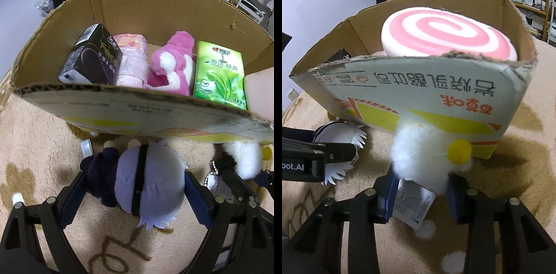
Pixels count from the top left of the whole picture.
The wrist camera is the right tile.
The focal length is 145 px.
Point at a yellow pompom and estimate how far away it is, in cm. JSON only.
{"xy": [460, 152], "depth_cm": 8.8}
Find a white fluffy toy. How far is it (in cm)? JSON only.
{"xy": [421, 157], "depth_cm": 9.3}
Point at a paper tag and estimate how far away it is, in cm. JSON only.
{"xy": [412, 204], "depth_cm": 11.9}
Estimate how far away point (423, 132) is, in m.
0.103
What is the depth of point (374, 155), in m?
0.158
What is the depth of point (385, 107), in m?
0.099
